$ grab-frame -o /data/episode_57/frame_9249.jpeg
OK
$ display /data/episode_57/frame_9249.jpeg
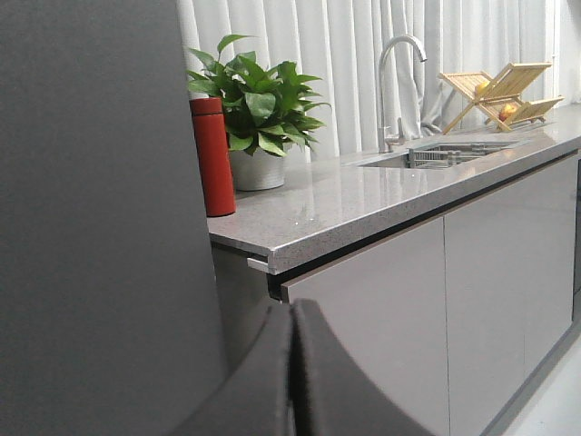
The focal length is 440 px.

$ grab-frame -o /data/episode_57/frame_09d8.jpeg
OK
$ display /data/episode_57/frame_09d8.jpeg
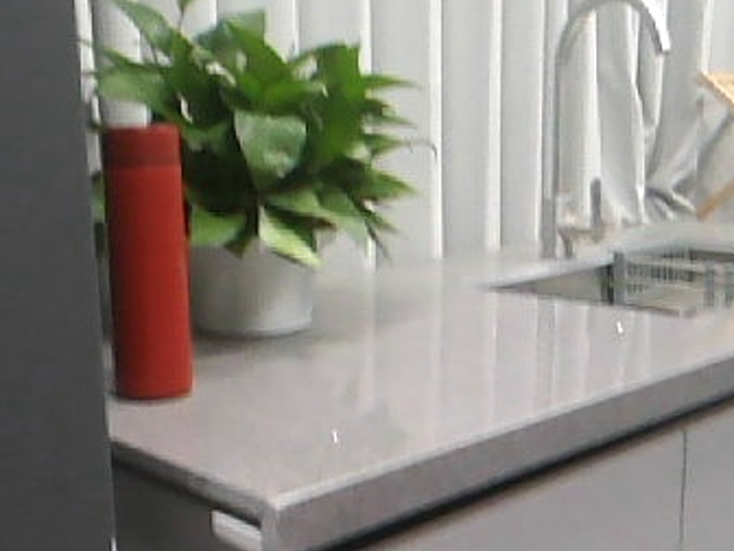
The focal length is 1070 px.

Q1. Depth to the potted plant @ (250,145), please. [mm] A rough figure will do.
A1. approximately 1047 millimetres

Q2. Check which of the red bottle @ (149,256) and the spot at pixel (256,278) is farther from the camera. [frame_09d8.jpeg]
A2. the spot at pixel (256,278)

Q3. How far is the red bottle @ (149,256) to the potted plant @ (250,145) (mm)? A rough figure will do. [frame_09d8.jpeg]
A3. approximately 194 millimetres

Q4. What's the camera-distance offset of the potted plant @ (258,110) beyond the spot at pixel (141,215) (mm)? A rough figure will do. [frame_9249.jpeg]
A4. approximately 500 millimetres

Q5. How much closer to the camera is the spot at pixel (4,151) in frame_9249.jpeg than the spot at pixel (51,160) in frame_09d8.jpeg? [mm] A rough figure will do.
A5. 111 millimetres

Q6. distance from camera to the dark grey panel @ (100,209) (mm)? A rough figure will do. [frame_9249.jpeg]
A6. approximately 492 millimetres

